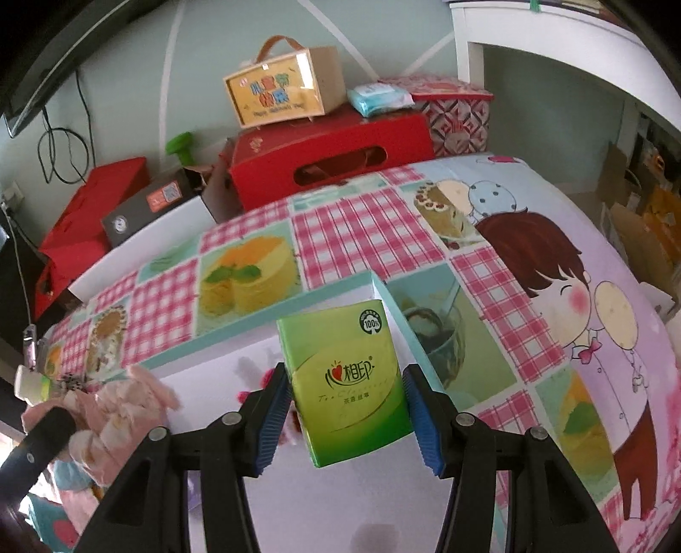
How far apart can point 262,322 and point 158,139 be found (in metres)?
0.613

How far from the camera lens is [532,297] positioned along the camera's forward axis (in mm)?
172

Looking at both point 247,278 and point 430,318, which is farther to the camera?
point 247,278

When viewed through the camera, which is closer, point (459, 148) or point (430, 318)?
point (430, 318)

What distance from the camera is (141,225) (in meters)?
0.306

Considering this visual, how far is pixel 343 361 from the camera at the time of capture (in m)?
0.098

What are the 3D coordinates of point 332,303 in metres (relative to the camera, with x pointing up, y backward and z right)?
(-0.003, -0.190, -0.009)

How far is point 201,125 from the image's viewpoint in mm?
440

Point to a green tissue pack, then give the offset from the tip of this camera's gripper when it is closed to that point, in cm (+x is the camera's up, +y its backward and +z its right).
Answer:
(347, 383), offset (0.5, 3.3, 0.0)

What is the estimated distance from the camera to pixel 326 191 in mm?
297

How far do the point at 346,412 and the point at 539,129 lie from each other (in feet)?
3.367

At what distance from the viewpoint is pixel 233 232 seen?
286mm

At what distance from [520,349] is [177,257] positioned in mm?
376

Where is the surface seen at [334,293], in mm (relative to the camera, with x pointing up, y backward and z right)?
(5, -185, -7)

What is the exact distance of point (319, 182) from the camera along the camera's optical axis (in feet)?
1.215

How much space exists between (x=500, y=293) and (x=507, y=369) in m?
0.064

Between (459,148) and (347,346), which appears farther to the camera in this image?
(459,148)

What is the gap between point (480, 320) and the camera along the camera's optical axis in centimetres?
17.5
